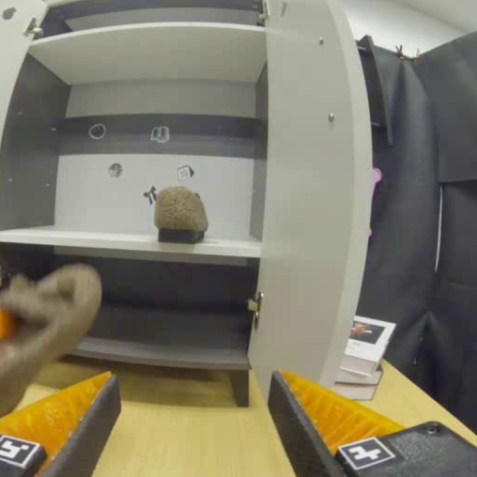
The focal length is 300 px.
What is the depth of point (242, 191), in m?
0.693
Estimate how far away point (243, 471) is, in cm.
31.2
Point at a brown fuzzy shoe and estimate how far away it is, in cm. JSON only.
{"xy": [181, 221], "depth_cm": 39.8}
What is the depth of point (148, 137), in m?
0.678
